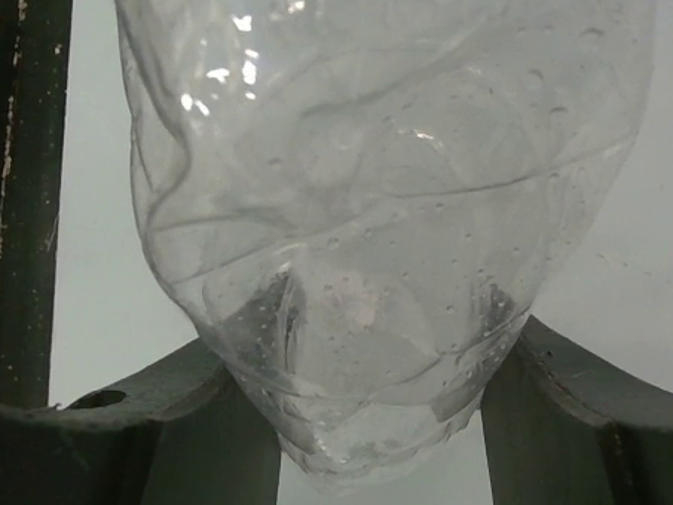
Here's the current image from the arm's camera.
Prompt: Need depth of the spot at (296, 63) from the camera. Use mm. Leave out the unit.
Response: 320

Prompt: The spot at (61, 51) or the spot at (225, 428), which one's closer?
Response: spot at (225, 428)

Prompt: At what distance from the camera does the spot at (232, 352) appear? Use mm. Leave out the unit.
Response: 99

